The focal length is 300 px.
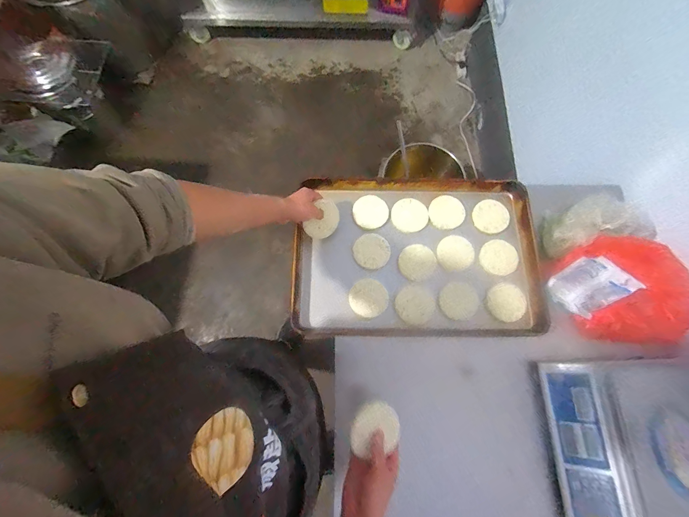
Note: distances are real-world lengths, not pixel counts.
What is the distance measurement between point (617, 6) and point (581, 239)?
138.1 cm

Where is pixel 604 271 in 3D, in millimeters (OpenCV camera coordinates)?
(567, 28, 660)

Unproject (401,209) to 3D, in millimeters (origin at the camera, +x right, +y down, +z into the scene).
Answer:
(153, -132, 816)

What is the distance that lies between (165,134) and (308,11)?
3.998ft

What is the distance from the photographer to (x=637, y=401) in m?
0.66

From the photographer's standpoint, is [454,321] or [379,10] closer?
[454,321]

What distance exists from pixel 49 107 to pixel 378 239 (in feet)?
6.11

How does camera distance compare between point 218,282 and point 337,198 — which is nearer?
point 337,198

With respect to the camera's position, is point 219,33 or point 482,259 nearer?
point 482,259

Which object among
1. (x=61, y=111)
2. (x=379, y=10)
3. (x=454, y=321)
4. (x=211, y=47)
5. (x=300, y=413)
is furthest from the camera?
(x=211, y=47)

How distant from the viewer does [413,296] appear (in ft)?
2.45

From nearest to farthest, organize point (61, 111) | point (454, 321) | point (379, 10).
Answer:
point (454, 321) → point (61, 111) → point (379, 10)

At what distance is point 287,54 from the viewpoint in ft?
6.67

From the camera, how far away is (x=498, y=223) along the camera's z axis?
2.658 ft

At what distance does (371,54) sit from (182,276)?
182.3 centimetres

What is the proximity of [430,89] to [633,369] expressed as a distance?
1882 mm

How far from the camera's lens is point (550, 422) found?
2.235 ft

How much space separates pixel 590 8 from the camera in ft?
4.55

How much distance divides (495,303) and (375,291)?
295 mm

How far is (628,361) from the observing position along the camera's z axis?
2.284 ft

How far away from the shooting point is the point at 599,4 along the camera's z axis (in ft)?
4.48

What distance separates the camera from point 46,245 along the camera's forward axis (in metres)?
0.24

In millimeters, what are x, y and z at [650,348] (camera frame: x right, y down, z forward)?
(689, 203, 679)
